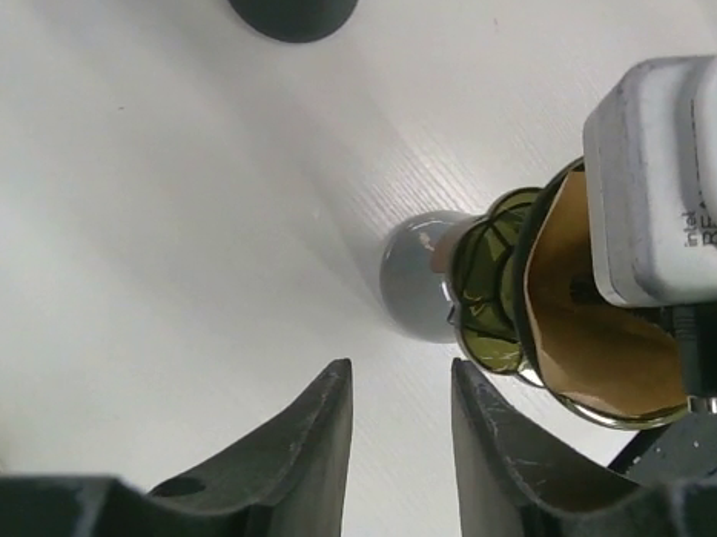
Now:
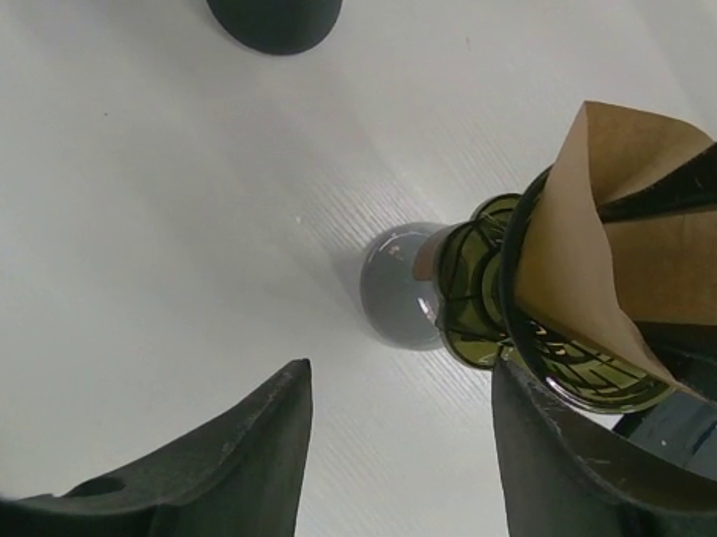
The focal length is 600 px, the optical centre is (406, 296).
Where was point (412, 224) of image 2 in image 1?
[432, 214]
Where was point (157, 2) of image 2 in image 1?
out of view
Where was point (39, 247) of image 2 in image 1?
[58, 243]
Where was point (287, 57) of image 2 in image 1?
[305, 44]
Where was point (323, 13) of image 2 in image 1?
[339, 0]
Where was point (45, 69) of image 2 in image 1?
[62, 63]
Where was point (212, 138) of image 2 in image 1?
[229, 130]
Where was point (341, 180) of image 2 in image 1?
[361, 171]
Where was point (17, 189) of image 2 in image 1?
[37, 185]
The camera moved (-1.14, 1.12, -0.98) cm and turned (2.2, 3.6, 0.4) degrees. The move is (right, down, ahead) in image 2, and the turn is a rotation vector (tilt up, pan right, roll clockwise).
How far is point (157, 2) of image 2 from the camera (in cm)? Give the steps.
Match in image 1: out of view, so can't triangulate
Depth by eye ≈ 36.5 cm
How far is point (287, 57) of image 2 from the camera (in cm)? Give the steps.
Match in image 1: (305, 44)
Lens distortion: small
With the camera's turn undone = (305, 44) rotated by (-2.2, -3.6, -0.4) degrees = (266, 69)
Disparity in x = 266 - 287 = -21 px
Pixels from centre = 266 - 406 = -140 px
Depth = (focal length × move right - pixels from centre × move ahead) / disparity = (600 × (-1.14) - (-140) × (-0.98)) / (-21) = (-684 - 137.2) / (-21) = -821.2 / (-21) = 39.1 cm
